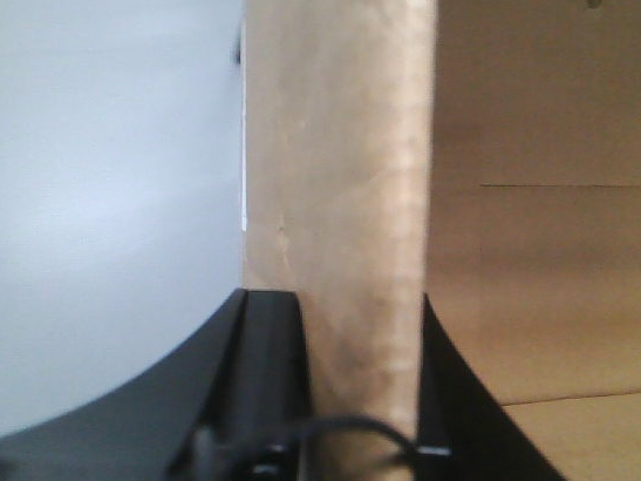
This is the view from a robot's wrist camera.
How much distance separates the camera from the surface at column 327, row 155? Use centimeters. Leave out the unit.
10.1
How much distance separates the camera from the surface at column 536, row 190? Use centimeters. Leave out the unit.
34.2
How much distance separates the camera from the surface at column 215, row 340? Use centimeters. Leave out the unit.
9.2
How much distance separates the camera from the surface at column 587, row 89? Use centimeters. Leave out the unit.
34.6
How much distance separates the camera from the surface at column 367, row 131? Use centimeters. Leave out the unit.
8.3
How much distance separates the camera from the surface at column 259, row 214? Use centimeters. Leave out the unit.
17.8
